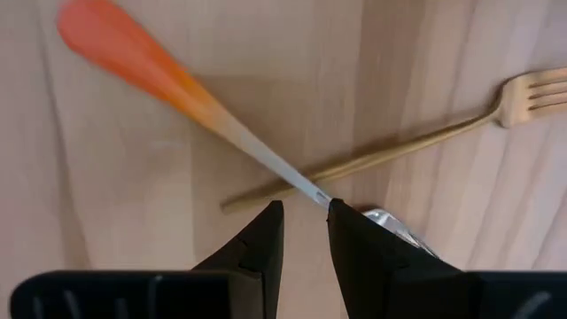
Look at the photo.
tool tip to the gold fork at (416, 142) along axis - 3.5 centimetres
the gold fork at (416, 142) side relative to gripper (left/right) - right
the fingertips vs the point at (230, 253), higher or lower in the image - higher
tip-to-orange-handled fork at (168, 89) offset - 5.2 centimetres left, 4.4 centimetres up and 1.2 centimetres forward
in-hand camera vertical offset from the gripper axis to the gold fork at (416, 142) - 1.6 centimetres up
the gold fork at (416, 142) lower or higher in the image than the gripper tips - higher
